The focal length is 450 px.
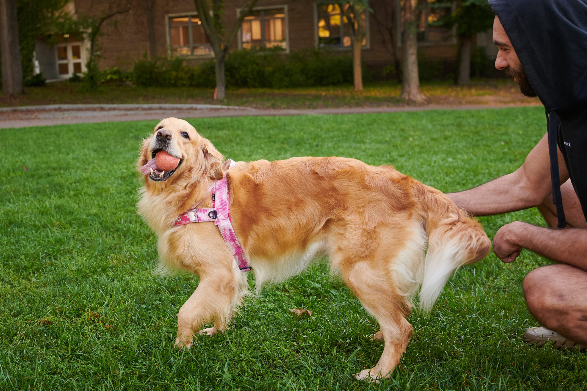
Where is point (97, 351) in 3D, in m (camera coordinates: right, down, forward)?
(-1.13, 0.90, 2.62)

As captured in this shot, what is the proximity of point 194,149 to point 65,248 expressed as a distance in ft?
6.55

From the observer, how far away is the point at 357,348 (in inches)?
109

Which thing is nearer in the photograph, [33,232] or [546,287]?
[546,287]

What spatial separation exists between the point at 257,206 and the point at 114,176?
440 centimetres

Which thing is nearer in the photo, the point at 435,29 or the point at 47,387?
the point at 47,387

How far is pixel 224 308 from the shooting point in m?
2.69

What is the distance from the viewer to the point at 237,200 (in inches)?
110

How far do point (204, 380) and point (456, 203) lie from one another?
6.29 ft

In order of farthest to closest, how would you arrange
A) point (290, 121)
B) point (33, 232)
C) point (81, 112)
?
point (81, 112), point (290, 121), point (33, 232)

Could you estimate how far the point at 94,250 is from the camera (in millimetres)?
4008

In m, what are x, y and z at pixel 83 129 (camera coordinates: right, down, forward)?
(-5.05, -1.60, 10.91)

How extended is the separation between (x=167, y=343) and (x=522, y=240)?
209 centimetres

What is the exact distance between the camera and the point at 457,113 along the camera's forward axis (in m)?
13.0

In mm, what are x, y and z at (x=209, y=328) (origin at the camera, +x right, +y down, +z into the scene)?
(-582, 925, 3164)

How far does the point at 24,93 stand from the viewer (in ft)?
64.5

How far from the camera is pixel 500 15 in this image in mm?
2195

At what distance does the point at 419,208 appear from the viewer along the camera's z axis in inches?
99.0

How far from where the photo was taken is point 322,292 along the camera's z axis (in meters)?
3.46

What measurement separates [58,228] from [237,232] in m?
2.63

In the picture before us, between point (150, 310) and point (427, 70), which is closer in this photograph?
point (150, 310)

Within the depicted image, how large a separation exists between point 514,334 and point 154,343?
2.22 meters

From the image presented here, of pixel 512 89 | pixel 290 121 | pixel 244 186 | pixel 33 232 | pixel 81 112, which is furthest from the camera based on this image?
pixel 512 89
